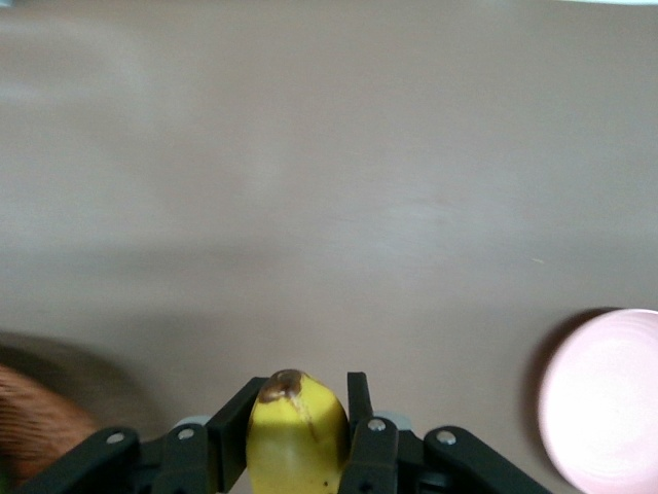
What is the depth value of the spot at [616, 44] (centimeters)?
41.8
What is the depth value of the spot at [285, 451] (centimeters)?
11.7
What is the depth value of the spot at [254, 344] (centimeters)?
38.1
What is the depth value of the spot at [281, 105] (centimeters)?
38.6
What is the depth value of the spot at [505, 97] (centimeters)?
40.7
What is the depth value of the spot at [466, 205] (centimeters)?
40.2
